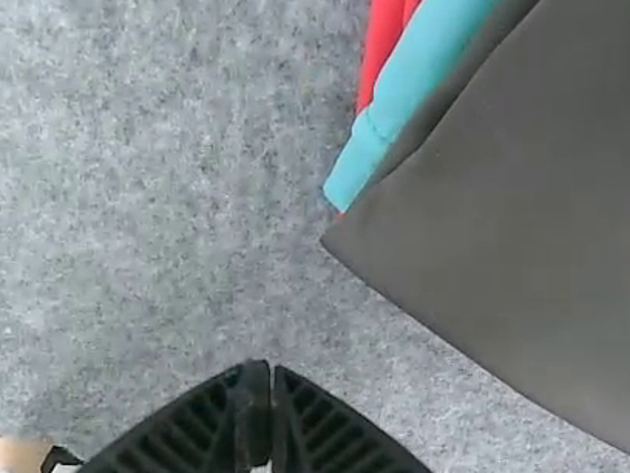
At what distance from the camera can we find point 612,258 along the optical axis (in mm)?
171

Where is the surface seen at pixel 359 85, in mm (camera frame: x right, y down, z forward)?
(13, -44, 205)

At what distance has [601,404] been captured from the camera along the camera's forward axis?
18.0cm

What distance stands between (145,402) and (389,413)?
0.283 ft

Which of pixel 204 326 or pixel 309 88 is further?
pixel 204 326

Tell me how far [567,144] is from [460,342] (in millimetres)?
55

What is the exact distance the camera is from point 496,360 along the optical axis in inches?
7.08

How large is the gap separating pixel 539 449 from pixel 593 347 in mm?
91

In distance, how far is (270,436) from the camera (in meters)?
0.123

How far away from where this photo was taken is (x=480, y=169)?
0.166m

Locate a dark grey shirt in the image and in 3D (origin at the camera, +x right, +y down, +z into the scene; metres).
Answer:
[609, 192], at (0.070, -0.010, 0.167)

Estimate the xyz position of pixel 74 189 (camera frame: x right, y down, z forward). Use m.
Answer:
(-0.074, -0.014, 0.215)

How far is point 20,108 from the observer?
207 mm

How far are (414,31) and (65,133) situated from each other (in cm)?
10.6

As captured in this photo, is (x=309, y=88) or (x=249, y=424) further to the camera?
(x=309, y=88)

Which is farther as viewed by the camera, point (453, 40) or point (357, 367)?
point (357, 367)

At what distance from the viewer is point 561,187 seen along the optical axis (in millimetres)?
167

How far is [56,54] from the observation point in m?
0.202
